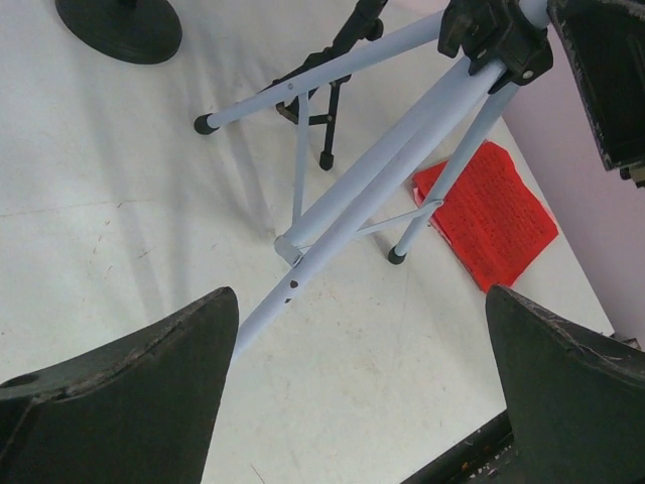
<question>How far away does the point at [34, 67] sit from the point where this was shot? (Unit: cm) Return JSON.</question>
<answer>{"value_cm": 39.5}</answer>
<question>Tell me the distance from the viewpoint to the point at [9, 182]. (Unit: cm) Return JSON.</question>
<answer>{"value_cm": 34.5}</answer>
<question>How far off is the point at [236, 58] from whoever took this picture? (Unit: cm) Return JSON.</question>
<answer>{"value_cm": 52.5}</answer>
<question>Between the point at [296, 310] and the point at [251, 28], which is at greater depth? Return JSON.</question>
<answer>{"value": "point at [251, 28]"}</answer>
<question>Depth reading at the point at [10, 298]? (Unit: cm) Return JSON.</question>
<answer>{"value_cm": 31.4}</answer>
